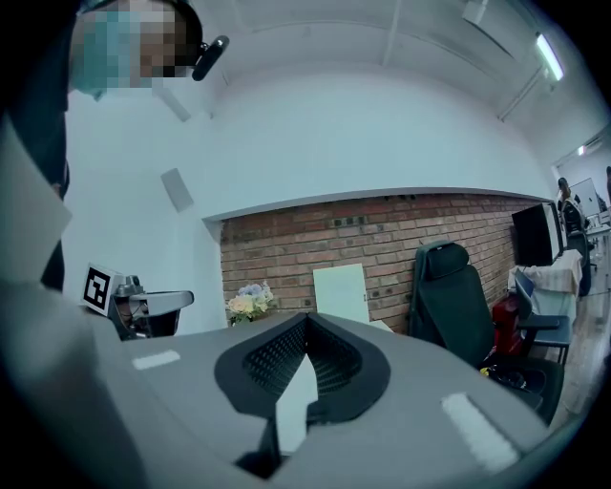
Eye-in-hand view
camera range to point (308,215): 0.80 metres
point (404,317) camera distance: 0.66 metres
camera depth of point (384,307): 0.68 metres
camera depth of point (174,219): 0.65 metres
depth at point (440,249): 0.59 metres
point (211,248) z distance from camera: 0.76 metres
viewer distance to point (381,297): 0.70 metres
